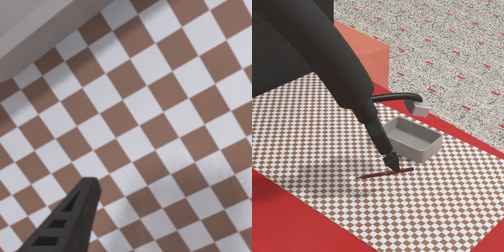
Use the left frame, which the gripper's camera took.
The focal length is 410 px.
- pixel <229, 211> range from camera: 15.7 centimetres
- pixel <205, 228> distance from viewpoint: 16.4 centimetres
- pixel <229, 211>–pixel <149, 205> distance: 3.3 centimetres
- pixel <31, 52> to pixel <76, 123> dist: 3.3 centimetres
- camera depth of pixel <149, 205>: 17.0 centimetres
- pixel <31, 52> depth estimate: 14.9 centimetres
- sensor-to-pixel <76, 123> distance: 16.9 centimetres
